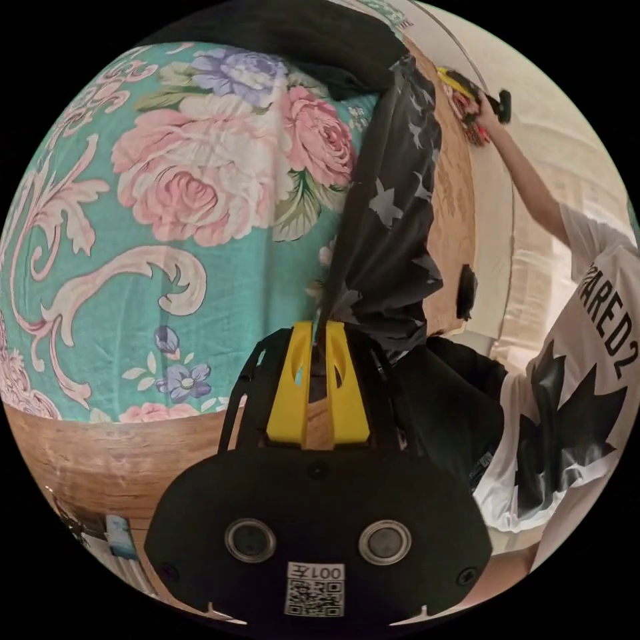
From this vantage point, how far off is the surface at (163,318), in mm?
Measured from the camera, the surface at (163,318) is 124 mm away.
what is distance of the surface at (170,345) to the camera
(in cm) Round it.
The camera is separated from the surface at (170,345) by 13 cm.
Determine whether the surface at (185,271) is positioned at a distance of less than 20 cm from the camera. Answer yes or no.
yes
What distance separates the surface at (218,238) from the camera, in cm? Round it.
In camera coordinates, the surface at (218,238) has a depth of 14 cm.
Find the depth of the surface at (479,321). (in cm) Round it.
From the viewpoint of this photo, the surface at (479,321) is 107 cm away.
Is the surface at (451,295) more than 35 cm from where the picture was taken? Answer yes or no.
yes
